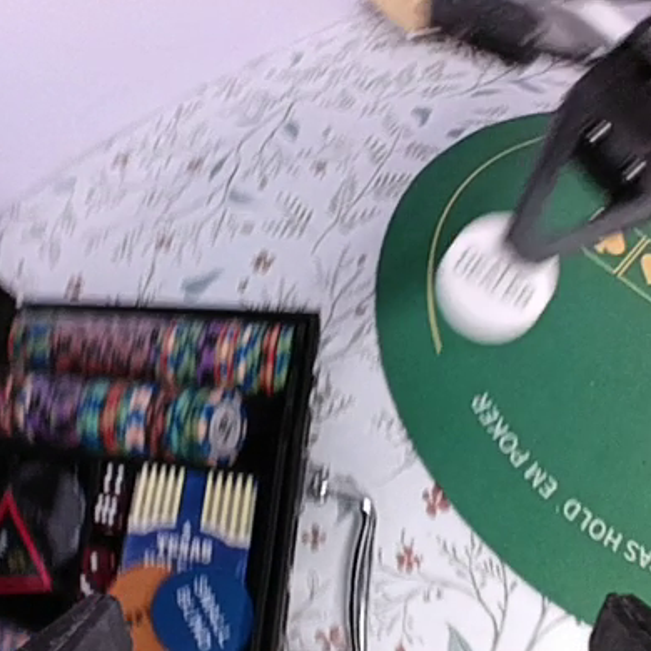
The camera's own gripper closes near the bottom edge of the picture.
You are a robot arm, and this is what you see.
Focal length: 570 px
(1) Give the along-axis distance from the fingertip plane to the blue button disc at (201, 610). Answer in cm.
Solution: About 9.7 cm.
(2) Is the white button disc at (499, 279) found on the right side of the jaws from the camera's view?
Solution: yes
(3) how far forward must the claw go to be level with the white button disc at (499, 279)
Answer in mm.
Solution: It's 150 mm.
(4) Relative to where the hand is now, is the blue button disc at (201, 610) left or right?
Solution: For the blue button disc at (201, 610), it's left.
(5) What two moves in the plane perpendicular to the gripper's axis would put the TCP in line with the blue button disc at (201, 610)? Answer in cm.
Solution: You'd move 7.3 cm left and 12.1 cm down.
